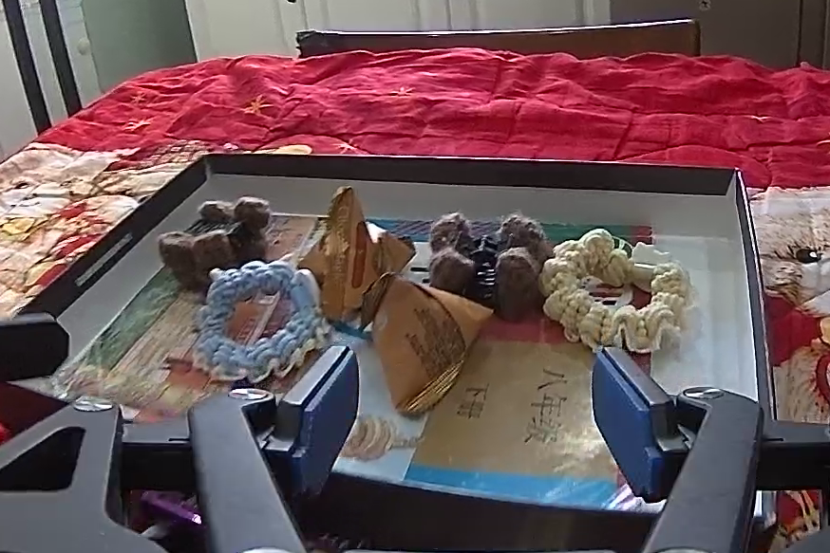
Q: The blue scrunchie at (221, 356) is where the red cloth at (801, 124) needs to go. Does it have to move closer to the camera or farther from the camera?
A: closer
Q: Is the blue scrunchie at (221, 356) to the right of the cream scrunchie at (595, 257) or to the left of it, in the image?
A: left
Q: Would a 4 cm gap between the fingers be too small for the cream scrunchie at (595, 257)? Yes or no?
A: yes
